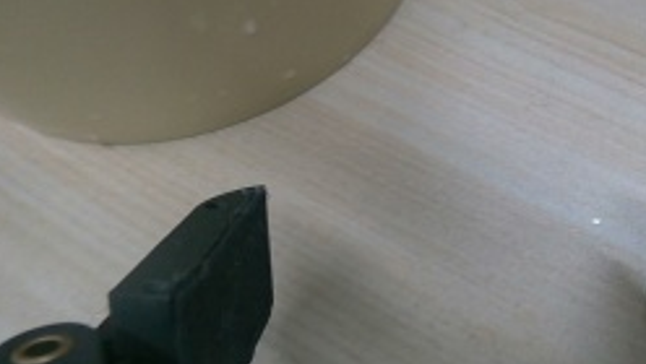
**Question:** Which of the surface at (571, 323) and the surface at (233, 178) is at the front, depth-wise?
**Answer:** The surface at (571, 323), I think.

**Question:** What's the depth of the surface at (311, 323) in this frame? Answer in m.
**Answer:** 0.109 metres or so.

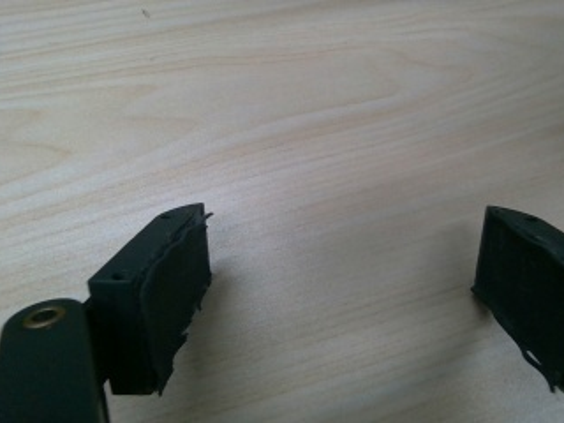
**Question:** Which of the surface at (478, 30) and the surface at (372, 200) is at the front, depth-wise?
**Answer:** The surface at (372, 200), I think.

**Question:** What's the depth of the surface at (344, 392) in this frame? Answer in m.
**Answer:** 0.095 metres or so.

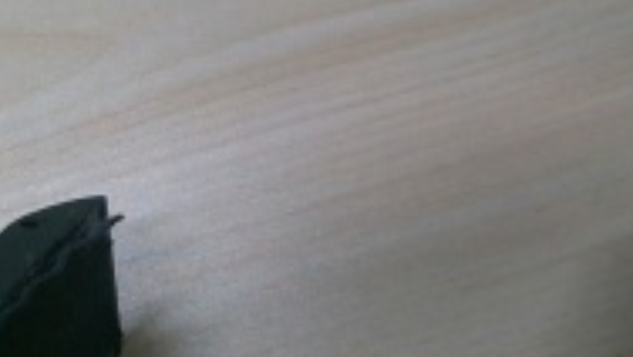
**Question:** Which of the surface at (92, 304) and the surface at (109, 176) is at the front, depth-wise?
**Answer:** The surface at (92, 304), I think.

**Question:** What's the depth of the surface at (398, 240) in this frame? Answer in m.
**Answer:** 0.114 metres or so.

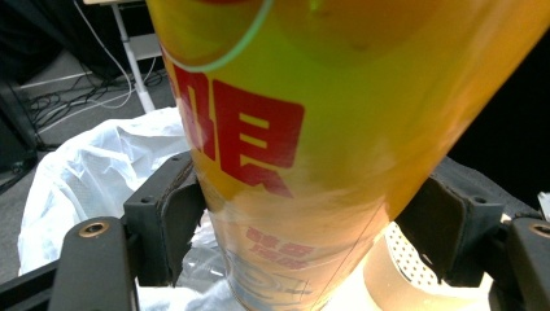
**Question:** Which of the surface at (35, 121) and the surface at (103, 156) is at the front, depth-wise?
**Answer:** The surface at (103, 156), I think.

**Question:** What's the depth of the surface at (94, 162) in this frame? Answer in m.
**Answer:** 0.275 metres or so.

